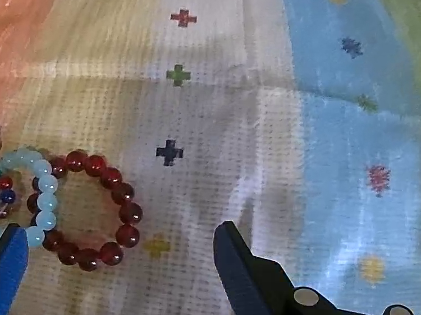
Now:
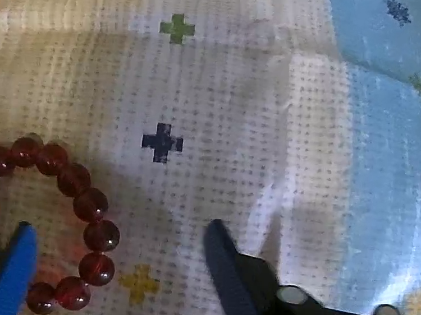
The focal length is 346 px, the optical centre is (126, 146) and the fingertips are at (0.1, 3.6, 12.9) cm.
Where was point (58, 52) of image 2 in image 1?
[95, 93]
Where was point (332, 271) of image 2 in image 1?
[294, 237]
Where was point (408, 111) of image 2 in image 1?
[351, 122]
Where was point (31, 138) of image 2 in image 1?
[79, 152]
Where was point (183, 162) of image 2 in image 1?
[184, 165]
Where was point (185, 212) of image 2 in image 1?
[186, 197]
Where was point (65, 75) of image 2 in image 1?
[102, 109]
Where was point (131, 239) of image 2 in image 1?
[150, 216]
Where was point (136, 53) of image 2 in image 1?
[150, 93]
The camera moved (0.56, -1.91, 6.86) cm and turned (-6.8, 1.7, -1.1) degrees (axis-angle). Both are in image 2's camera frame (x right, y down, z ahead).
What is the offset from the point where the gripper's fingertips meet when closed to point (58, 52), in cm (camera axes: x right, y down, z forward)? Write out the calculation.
Same point in image 1: (95, 93)
Lens distortion: too large to triangulate
Depth by eye ≈ 16.0 cm
Right of the camera ≈ -3.3 cm
Down from the camera ≈ -4.5 cm
From the fingertips = (right, down, depth) − fingertips = (-3.3, -4.5, 16.0) − (0.1, 3.6, 12.9) = (-3.4, -8.1, 3.1) cm
Would closing now pinch that exact spot? no
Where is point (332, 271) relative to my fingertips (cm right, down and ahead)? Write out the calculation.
Same point in image 1: (294, 237)
Lens distortion: too large to triangulate
Depth by eye ≈ 11.6 cm
Right of the camera ≈ 8.4 cm
Down from the camera ≈ 5.1 cm
From the fingertips = (right, down, depth) − fingertips = (8.4, 5.1, 11.6) − (0.1, 3.6, 12.9) = (8.3, 1.5, -1.3) cm
Would closing now pinch that exact spot? no
